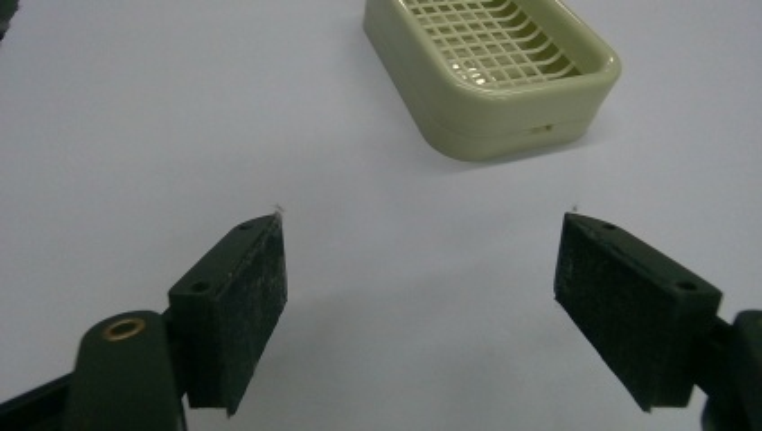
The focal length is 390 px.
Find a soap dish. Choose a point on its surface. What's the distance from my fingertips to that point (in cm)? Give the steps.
Where the fingertips would meet: at (414, 241), depth ~ 11.4 cm
Soap dish: at (500, 67), depth ~ 18.0 cm
Forward = object depth - fingertip depth = 18.0 - 11.4 = 6.6 cm
Right of the fingertips ~ 4.6 cm
Down from the fingertips ~ -7.6 cm
Total distance = sqrt(forward**2 + right**2 + down**2) = sqrt(6.6**2 + 4.6**2 + (-7.6)**2) = 11.1 cm
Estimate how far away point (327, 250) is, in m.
0.138
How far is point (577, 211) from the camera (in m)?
0.158
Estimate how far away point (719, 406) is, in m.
0.062
